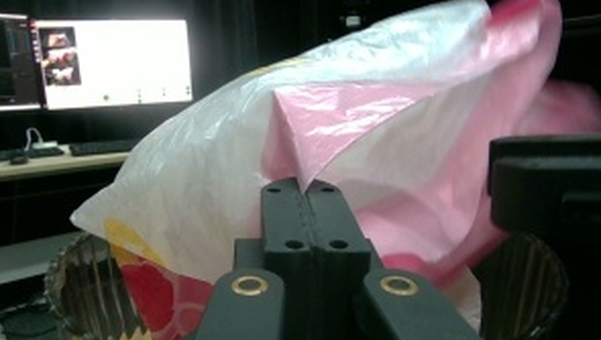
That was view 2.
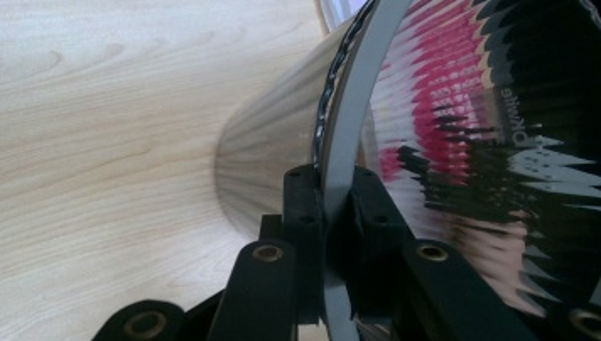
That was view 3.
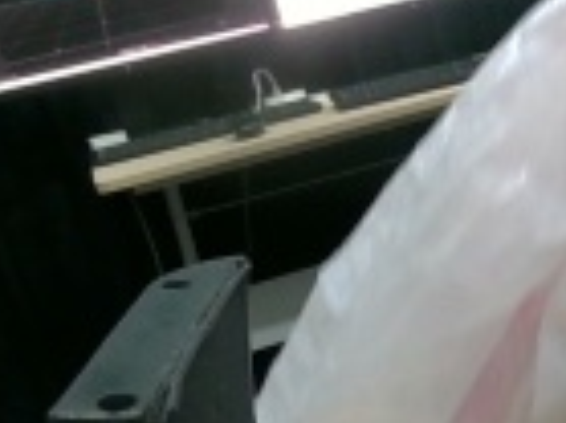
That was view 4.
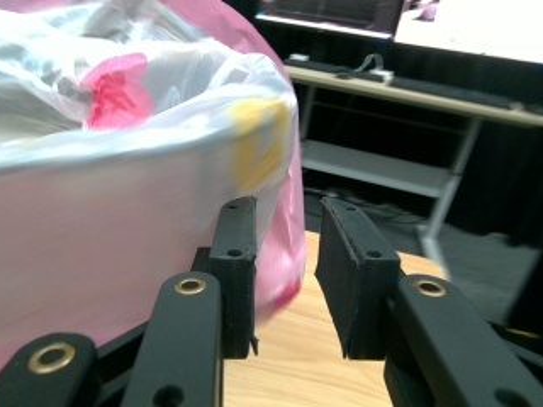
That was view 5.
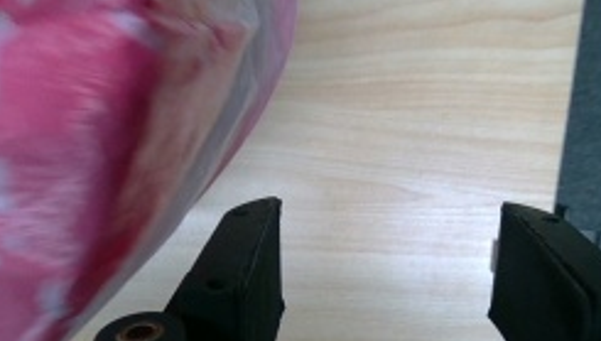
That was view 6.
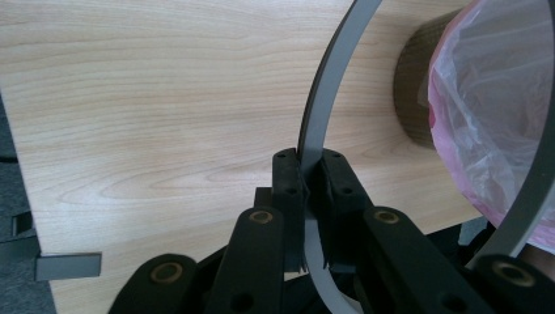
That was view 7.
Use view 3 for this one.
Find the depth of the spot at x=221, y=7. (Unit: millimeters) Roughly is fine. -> 360
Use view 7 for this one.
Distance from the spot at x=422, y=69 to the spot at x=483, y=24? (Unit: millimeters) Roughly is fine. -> 94
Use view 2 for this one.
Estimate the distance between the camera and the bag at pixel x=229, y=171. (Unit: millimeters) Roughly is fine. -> 146
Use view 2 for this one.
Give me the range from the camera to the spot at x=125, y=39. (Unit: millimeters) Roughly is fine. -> 1720
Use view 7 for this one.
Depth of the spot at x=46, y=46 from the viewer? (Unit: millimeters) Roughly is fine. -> 208
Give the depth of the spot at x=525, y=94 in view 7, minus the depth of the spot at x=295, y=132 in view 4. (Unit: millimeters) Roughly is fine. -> -1308
